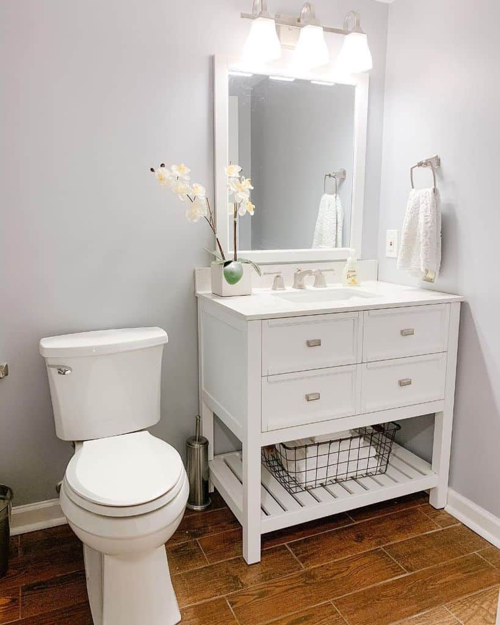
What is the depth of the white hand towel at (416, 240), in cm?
213.3
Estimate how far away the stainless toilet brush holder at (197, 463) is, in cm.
220.5
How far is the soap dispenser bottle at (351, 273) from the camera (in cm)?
238.3
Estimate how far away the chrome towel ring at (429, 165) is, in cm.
214.6
